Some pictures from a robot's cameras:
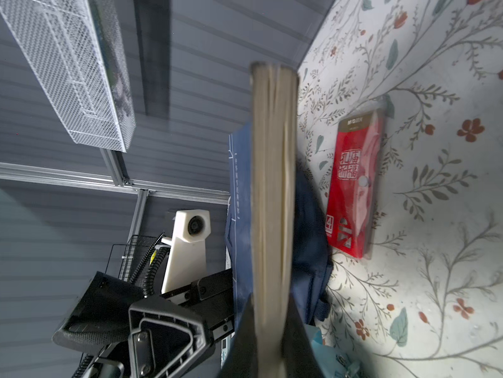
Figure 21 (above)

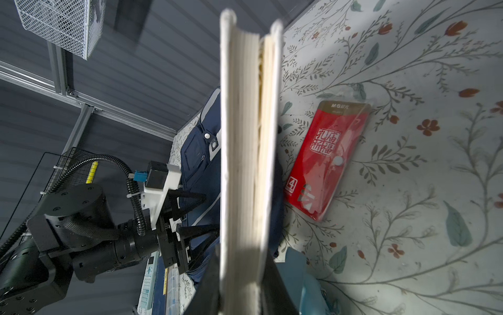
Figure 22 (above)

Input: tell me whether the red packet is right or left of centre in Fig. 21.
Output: Right
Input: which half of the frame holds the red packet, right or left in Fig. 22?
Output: Right
